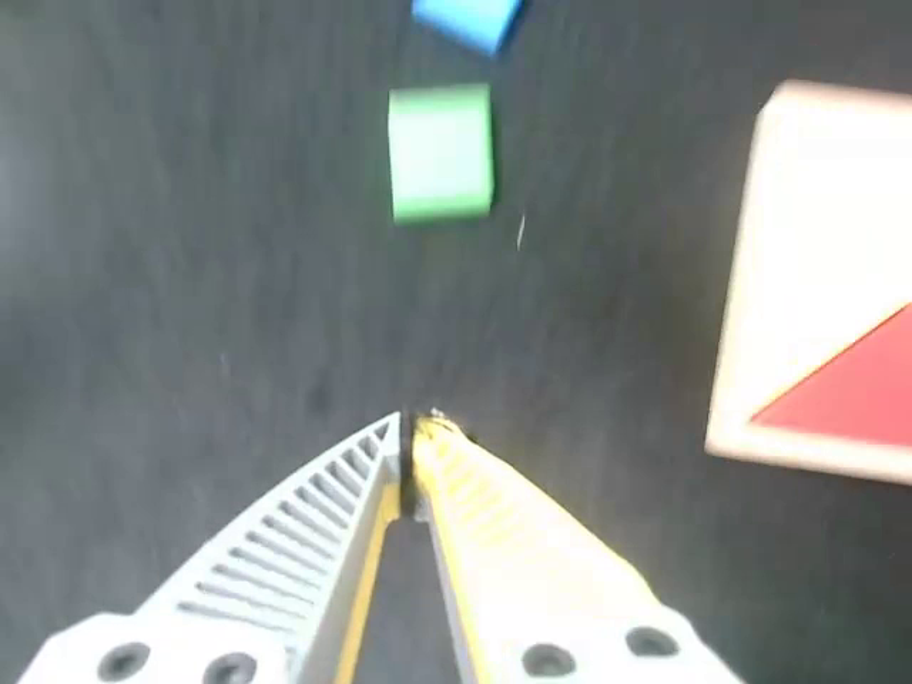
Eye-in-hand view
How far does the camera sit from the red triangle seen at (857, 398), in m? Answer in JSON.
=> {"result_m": 0.225}
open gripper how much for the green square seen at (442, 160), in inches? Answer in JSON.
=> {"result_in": 1.4}
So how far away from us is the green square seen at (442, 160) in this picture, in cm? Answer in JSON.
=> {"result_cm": 23.0}
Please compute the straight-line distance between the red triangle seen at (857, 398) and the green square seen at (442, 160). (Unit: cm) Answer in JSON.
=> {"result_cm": 16.6}
